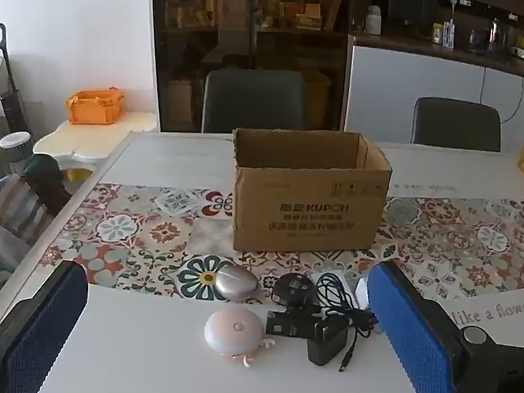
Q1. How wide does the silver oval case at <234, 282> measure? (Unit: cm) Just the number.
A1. 5.8

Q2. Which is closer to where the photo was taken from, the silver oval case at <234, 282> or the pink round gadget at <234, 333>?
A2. pink round gadget

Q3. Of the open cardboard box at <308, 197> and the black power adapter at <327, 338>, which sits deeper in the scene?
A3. open cardboard box

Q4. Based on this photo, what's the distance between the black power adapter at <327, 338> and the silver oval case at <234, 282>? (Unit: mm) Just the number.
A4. 153

